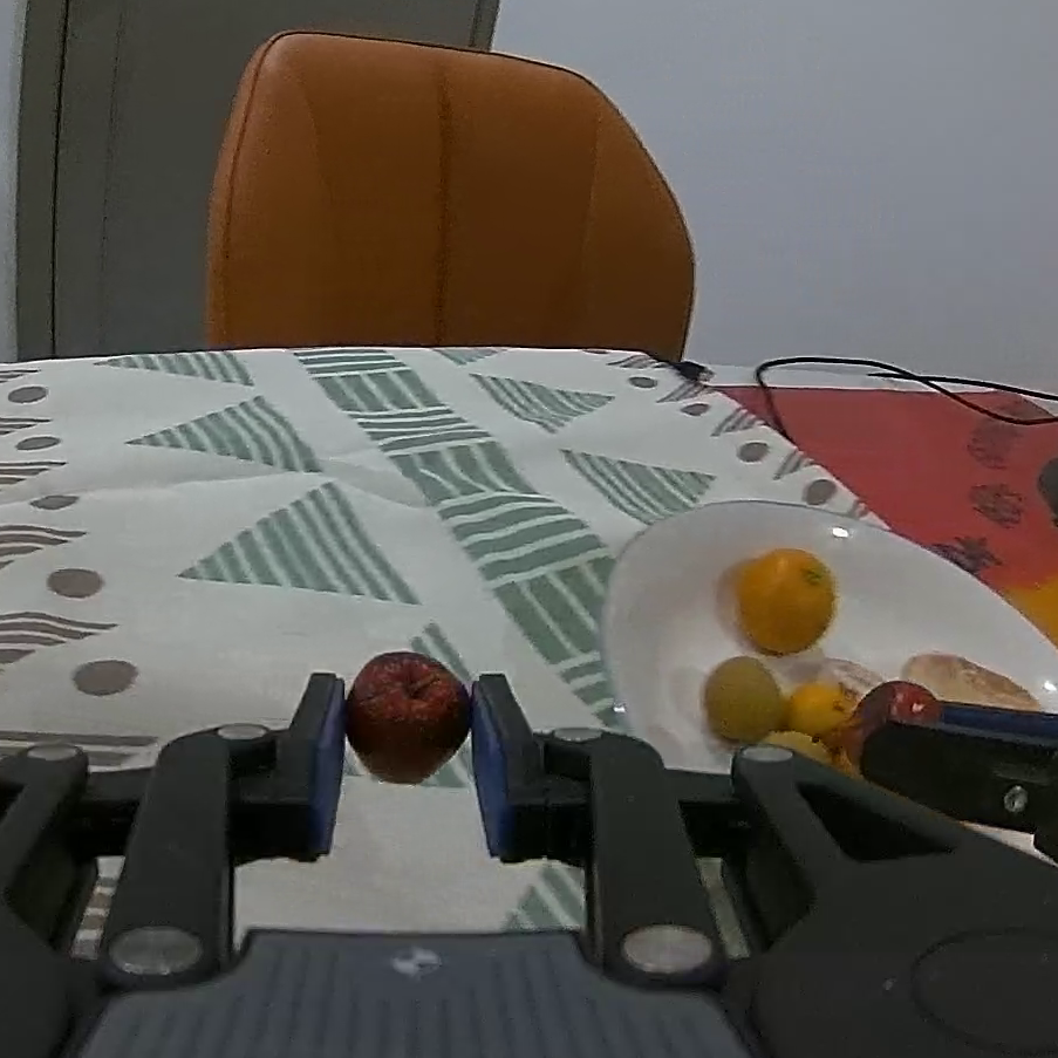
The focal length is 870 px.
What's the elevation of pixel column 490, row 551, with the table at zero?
~0.0 centimetres

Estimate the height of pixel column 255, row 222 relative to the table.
~2.3 centimetres

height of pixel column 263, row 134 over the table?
~7.9 centimetres

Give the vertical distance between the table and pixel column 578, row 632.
~0.0 centimetres

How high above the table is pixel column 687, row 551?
~2.8 centimetres

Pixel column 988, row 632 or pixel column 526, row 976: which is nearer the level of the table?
pixel column 988, row 632

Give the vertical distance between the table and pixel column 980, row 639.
~2.5 centimetres

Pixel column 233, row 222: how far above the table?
~2.4 centimetres

